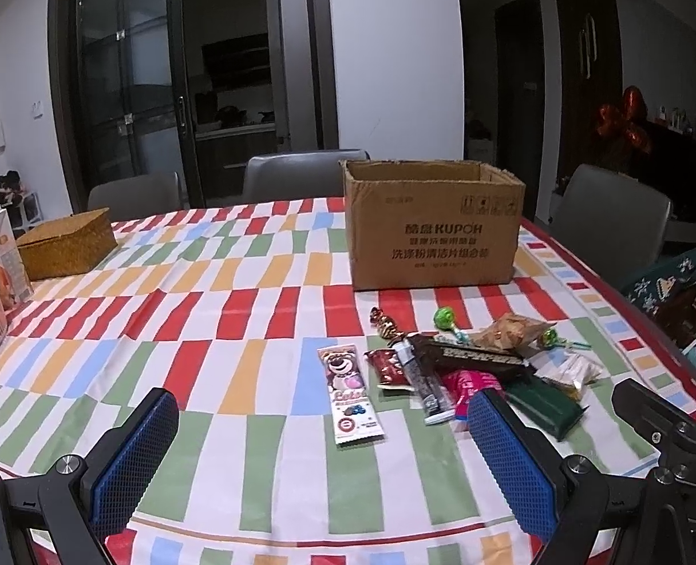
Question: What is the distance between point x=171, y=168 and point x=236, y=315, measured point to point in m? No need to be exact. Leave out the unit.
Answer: 1.6

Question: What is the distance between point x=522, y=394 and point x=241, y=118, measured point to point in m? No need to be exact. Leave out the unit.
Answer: 3.9

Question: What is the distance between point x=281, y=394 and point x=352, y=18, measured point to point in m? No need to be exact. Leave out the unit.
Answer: 1.6

